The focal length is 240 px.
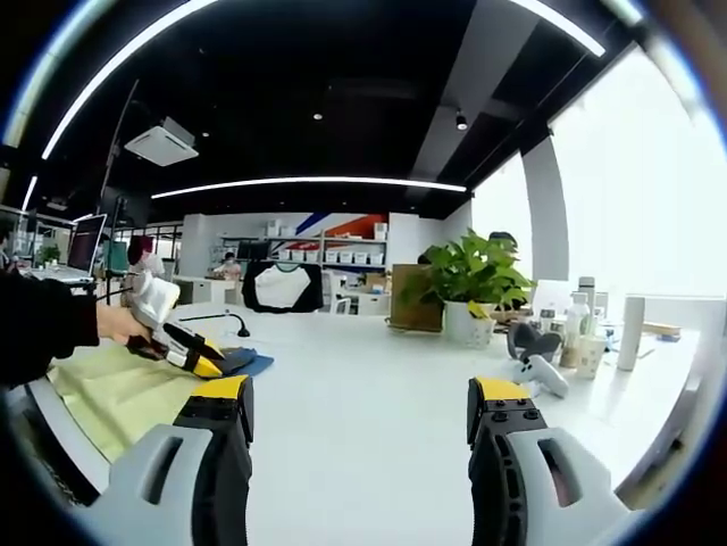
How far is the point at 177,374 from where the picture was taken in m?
0.289

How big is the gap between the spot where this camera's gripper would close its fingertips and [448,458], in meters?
0.171

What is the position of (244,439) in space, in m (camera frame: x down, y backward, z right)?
(0.068, -0.071, -0.047)

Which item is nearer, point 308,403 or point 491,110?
point 308,403

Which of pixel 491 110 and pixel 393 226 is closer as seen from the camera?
pixel 491 110

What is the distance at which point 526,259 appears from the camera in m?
2.402

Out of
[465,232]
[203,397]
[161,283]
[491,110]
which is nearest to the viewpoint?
[203,397]

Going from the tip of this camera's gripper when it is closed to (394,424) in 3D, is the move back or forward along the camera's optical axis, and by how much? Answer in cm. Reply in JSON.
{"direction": "forward", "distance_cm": 13.3}

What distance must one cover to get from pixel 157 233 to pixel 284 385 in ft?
25.256

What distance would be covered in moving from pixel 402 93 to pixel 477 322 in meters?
2.639

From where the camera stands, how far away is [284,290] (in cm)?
128.0

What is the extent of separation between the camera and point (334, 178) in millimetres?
3840

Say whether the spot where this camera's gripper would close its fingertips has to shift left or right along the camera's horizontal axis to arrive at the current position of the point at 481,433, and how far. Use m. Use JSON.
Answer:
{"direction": "right", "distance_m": 0.031}

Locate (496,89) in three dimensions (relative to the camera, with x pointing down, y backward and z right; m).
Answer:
(-1.857, -1.598, 1.381)

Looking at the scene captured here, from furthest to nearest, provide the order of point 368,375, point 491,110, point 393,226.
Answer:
point 393,226 → point 491,110 → point 368,375

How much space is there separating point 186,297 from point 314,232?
3.258m

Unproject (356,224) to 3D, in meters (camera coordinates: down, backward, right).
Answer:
(-1.119, -5.574, -0.114)

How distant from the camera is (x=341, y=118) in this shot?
270.2cm

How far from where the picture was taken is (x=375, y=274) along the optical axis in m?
3.327

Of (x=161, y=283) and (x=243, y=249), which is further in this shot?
(x=243, y=249)

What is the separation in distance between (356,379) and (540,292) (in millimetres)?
783

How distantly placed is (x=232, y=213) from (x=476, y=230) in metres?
5.826

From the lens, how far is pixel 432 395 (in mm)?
345

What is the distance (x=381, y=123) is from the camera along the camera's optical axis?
2.767 meters

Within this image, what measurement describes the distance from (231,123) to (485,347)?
371.7 cm

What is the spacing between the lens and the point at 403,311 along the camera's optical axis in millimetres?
916

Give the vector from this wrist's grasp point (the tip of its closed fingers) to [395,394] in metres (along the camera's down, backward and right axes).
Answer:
(0.143, -0.225, 0.046)
